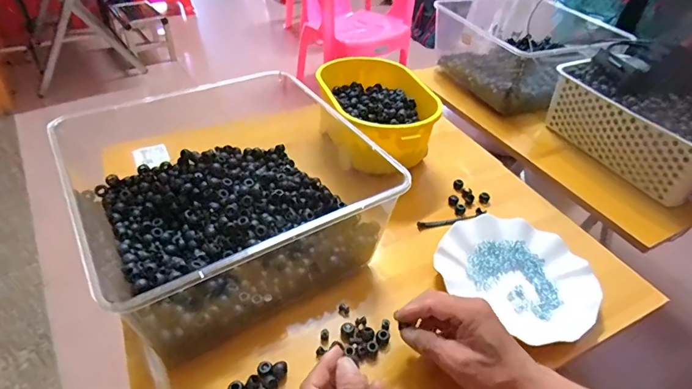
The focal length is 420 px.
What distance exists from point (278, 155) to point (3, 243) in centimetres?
97.0

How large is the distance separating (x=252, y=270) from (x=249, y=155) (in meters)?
0.209

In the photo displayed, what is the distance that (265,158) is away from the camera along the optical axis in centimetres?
61.8

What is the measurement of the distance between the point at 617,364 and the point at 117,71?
228.6 cm

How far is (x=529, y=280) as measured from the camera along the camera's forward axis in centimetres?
51.3

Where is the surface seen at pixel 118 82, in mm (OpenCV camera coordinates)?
(-1070, -526, 1957)

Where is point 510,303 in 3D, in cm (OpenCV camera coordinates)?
(19.3, 12.8, 48.8)

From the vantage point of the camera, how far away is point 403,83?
28.21 inches

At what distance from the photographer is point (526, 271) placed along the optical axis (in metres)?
0.522

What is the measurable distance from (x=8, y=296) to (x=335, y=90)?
0.942 metres

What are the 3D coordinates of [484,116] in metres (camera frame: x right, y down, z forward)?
(0.271, -0.153, 0.813)

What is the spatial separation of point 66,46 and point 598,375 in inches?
95.02

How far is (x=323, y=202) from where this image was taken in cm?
53.5

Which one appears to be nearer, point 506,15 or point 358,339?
point 358,339

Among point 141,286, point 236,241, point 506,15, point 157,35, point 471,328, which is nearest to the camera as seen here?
point 471,328

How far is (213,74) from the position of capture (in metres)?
2.495

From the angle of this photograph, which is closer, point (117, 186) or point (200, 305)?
point (200, 305)

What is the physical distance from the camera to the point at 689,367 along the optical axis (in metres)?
1.227

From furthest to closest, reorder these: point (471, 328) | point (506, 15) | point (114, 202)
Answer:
1. point (506, 15)
2. point (114, 202)
3. point (471, 328)

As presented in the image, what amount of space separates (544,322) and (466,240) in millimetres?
132

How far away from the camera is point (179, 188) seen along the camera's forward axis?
1.784ft

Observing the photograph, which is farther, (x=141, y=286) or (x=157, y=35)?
(x=157, y=35)

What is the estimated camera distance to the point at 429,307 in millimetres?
390
